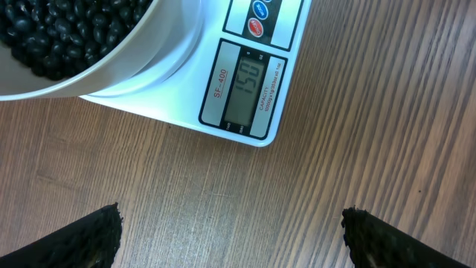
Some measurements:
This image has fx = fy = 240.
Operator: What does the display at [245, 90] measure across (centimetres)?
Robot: 2.0 centimetres
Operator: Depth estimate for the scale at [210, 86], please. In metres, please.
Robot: 0.186 metres
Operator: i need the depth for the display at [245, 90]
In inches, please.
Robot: 7.4 inches
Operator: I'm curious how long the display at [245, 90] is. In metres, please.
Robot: 0.051 metres
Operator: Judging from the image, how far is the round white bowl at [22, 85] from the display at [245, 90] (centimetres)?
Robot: 14.3 centimetres
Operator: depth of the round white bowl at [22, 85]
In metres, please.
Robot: 0.144 metres
